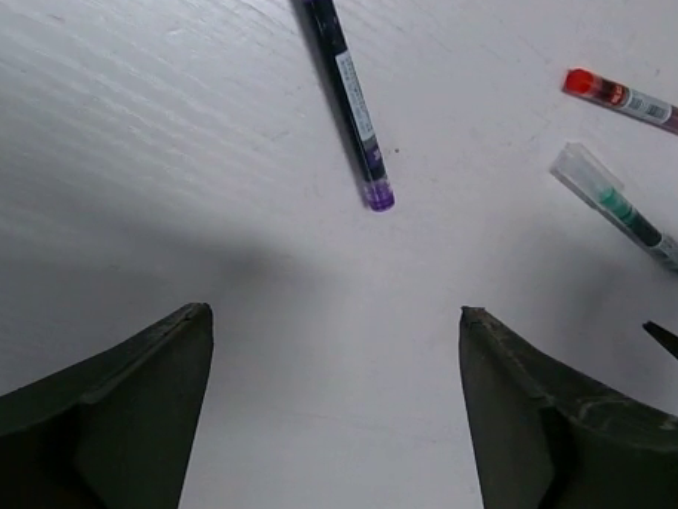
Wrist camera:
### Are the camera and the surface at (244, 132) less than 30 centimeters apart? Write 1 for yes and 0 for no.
1

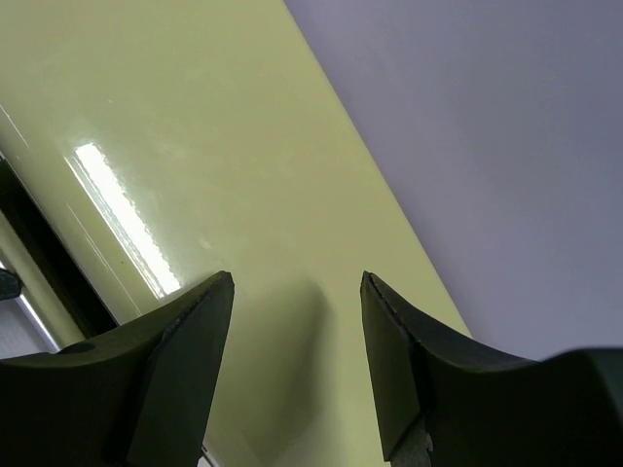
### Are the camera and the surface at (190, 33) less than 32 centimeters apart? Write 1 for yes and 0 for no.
1

